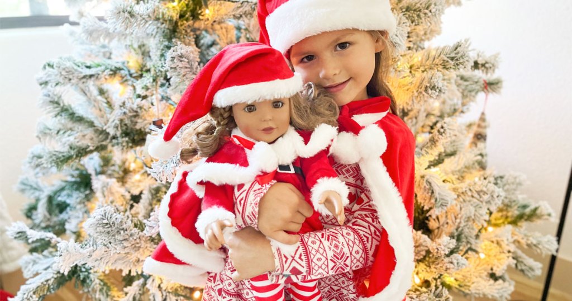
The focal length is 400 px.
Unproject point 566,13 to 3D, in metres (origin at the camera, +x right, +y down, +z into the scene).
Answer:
(0.91, -0.45, 1.31)

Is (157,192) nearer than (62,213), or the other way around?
(157,192)

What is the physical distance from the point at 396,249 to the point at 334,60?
1.01ft

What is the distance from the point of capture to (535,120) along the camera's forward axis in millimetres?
1457

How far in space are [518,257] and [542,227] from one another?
0.38 m

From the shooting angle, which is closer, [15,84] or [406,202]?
[406,202]

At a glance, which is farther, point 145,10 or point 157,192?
point 157,192

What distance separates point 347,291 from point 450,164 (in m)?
0.55

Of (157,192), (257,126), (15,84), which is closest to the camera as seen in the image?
(257,126)

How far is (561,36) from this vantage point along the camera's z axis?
4.39 ft

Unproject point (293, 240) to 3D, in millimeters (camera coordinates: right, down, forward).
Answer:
(11, 132, 594)

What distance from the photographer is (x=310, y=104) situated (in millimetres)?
620

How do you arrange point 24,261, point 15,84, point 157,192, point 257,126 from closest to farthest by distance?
point 257,126 < point 157,192 < point 24,261 < point 15,84

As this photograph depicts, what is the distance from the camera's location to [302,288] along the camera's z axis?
64 centimetres

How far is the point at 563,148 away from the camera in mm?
1407

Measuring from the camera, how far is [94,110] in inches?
42.6

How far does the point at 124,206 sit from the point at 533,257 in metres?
1.51

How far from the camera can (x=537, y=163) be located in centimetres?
149

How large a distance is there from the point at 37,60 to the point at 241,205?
1.39 meters

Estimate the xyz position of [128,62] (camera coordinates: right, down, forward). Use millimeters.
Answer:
(-417, -233, 1063)

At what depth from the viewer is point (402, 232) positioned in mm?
618

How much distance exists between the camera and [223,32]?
1034 millimetres

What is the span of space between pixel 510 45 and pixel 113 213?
4.68 feet
